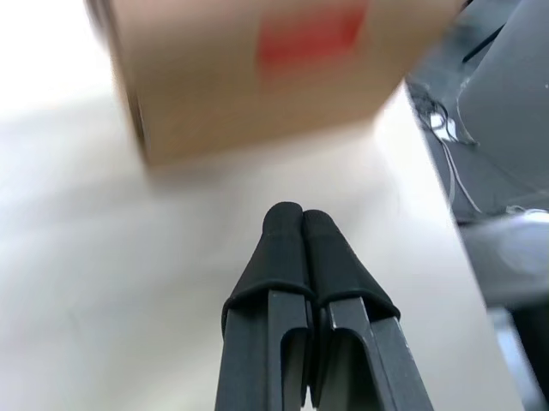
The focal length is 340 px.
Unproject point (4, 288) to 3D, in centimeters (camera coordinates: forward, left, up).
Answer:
(14.9, 12.1, -3.7)

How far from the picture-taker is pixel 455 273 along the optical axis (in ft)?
0.56

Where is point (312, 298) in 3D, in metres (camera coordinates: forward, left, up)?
(0.062, -0.007, -0.017)

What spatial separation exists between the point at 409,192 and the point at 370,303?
15.1cm

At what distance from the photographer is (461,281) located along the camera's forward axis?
0.17 metres

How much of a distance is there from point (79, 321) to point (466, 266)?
0.608 feet

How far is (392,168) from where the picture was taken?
0.21 meters

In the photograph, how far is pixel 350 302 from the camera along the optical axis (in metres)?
0.06

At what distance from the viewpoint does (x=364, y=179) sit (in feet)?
0.66

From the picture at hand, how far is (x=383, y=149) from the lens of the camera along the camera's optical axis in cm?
21.7

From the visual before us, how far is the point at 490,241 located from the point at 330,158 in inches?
9.38

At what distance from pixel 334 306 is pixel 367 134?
183mm

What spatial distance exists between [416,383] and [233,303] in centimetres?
3.4

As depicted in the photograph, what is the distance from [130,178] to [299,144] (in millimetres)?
101

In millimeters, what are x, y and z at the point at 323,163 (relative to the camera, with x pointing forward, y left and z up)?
(204, -30, 27)

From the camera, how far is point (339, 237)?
7.7 cm

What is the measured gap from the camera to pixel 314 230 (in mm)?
79

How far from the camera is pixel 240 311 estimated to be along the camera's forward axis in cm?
6.3
